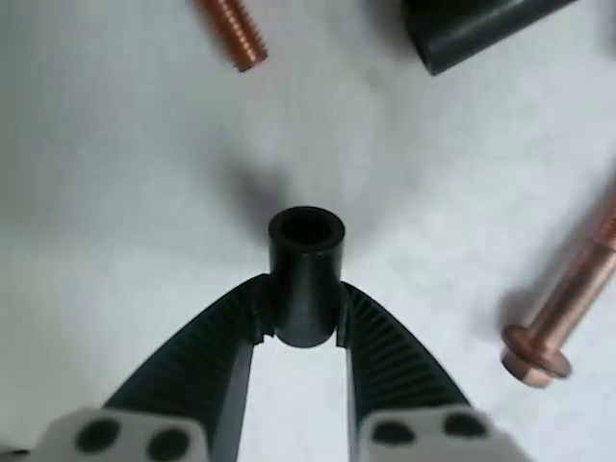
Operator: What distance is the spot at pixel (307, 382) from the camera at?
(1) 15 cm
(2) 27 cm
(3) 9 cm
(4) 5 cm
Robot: 1
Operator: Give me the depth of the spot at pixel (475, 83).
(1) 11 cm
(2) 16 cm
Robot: 1
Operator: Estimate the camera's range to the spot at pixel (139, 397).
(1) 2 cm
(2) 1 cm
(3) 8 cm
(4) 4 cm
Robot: 3
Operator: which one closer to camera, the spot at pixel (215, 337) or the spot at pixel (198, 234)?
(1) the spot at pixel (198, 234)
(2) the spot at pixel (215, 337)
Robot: 2
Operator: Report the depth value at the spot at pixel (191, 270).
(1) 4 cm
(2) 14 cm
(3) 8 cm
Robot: 2
